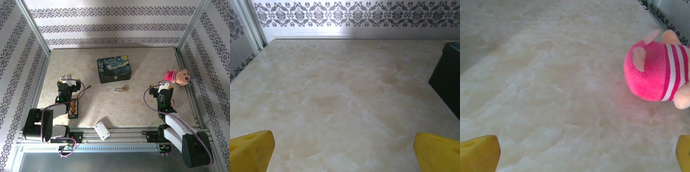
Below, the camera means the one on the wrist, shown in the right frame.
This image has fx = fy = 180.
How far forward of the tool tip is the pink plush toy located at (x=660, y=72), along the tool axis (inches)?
4.8
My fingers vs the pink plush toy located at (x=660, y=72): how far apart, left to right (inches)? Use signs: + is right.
+3.4
